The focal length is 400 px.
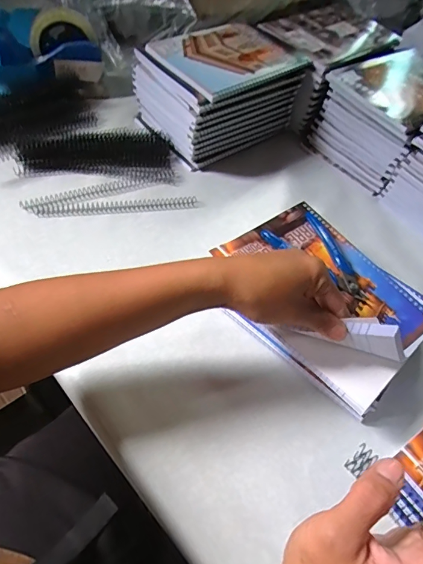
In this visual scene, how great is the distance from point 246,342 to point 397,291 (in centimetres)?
16.9

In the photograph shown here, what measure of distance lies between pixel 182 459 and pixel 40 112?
1.808ft

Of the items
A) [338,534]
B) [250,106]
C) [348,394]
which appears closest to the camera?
[338,534]

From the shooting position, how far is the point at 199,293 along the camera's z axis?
296mm

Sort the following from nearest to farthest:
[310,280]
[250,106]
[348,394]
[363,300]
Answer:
1. [310,280]
2. [348,394]
3. [363,300]
4. [250,106]

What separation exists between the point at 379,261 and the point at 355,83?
0.835 feet

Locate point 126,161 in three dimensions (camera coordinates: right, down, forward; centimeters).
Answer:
(-12.4, -17.7, 58.3)

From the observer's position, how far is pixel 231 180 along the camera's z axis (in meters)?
0.596

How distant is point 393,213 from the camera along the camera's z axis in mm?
579

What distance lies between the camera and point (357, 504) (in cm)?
21.3

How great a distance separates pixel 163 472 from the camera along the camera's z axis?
0.351m

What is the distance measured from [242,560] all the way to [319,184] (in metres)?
0.492

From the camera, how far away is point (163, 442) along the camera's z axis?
0.365 meters

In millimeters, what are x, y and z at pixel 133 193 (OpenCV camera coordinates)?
(-108, -122, 551)

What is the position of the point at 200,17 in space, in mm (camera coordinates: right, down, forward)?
(-21, -525, 789)

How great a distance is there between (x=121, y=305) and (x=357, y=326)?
194mm

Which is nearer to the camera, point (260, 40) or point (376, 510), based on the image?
point (376, 510)

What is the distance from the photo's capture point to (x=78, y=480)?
0.452 m

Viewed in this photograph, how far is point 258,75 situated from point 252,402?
1.434 feet

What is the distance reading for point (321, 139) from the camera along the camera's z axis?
0.629m

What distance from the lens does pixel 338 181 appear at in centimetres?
61.4

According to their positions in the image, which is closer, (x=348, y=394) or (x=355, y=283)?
(x=348, y=394)
